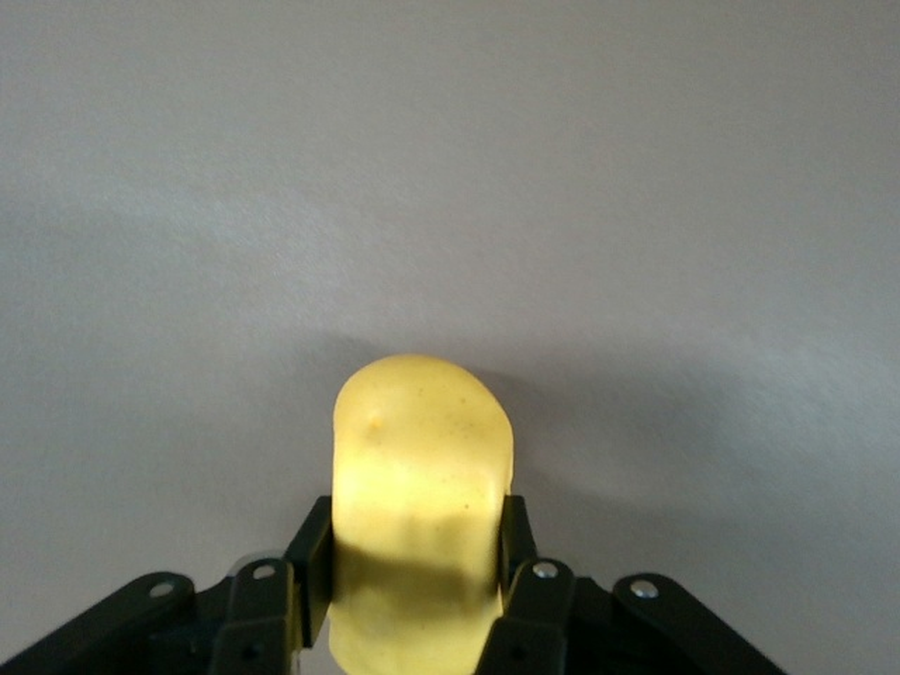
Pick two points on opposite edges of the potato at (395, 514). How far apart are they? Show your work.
Real size ≈ 4.3 cm
Edges: (331, 513), (501, 518)
Size in pixels = √((501 - 331)² + (518 - 513)²) = 170 px
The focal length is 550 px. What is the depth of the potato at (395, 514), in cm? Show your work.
Distance = focal length · real size / size in pixels = 550 · 4.3 / 170 = 13.9 cm
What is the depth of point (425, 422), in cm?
13.4
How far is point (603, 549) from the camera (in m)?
0.185
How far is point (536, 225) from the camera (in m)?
0.183
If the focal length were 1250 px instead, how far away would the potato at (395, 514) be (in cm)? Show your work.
Distance = focal length · real size / size in pixels = 1250 · 4.3 / 170 = 31.6 cm
